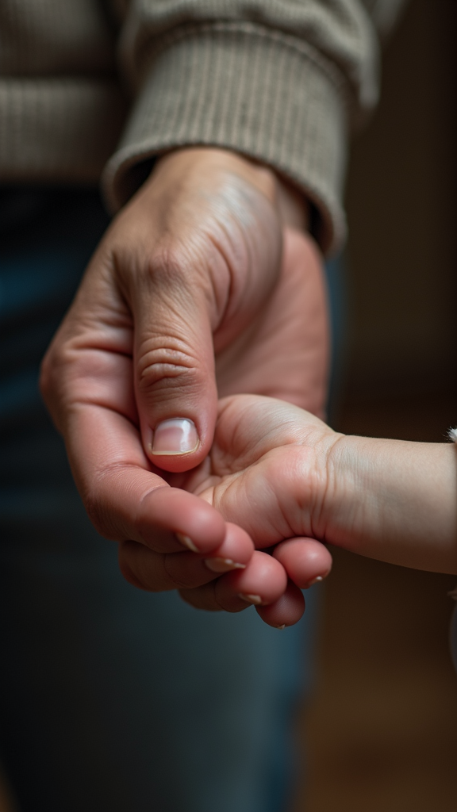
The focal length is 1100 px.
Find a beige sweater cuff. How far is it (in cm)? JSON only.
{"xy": [241, 113], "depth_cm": 42.7}
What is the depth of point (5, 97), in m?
0.431
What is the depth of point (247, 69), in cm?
43.2
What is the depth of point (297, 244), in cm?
45.1
